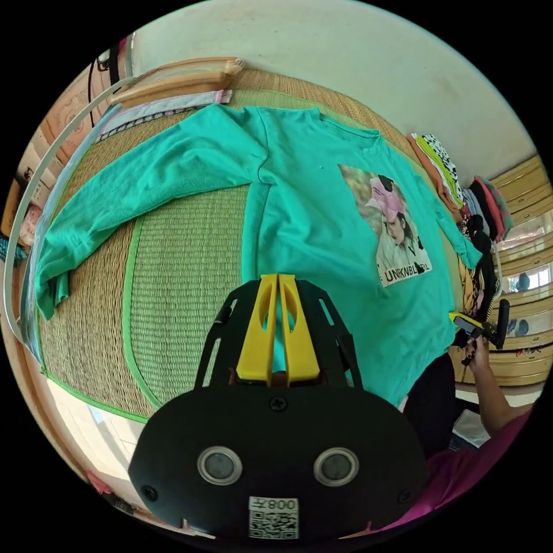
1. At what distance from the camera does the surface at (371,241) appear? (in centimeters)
Maybe 25.8 cm.
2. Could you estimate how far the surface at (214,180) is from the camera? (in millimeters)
I'd estimate 192 mm.
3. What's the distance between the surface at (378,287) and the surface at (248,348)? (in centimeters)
Best guess: 25.3 cm.
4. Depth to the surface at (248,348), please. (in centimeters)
The depth is 7.0 cm.
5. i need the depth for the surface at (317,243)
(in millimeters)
Maybe 215 mm.
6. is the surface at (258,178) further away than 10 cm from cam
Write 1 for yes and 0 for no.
1
